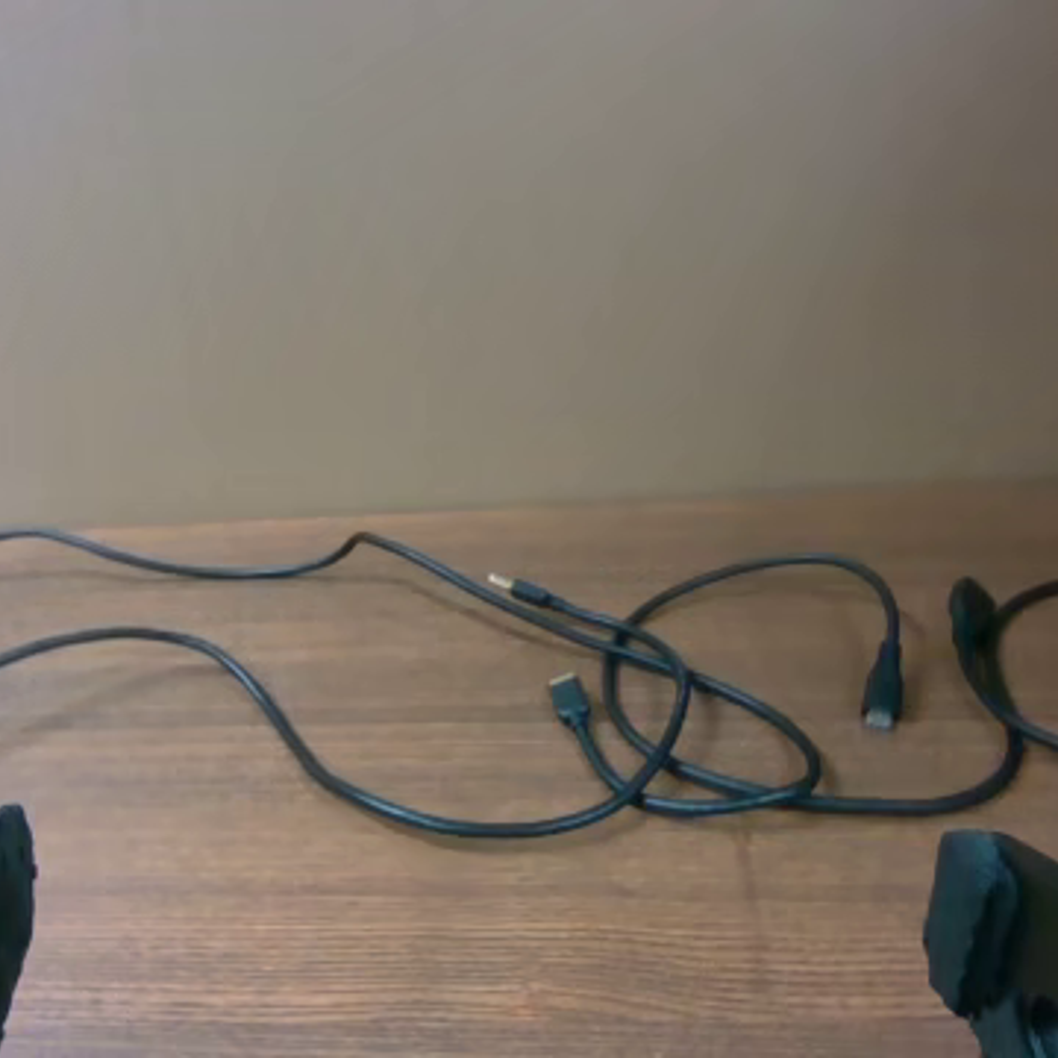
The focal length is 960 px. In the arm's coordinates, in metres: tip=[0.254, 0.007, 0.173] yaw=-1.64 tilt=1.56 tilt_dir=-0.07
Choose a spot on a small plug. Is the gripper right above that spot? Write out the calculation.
Small plug: pixel (889, 671)
Spot straight below the gripper: below the picture
Gap right in the picture ≈ 0.159 m
Gap up in the picture ≈ 0.278 m
Picture right, in the arm's axes = (cos(yaw), sin(yaw)) = (cos(-1.64), sin(-1.64)) = (-0.069, -0.998)
Picture up, in the arm's axes = (-sin(yaw), cos(yaw)) = (0.998, -0.069)
Move = gap right × picture right + gap up × picture up = 0.159 × (-0.069, -0.998) + 0.278 × (0.998, -0.069) = (0.266, -0.178) m
Target = tip + move = (0.254, 0.007) + (0.266, -0.178) = (0.520, -0.171) m
Distance to move = √(0.266² + (-0.178)²) = 0.320 m
Lined up (within 0.02 m)? 0.320 ≥ 0.02, so no
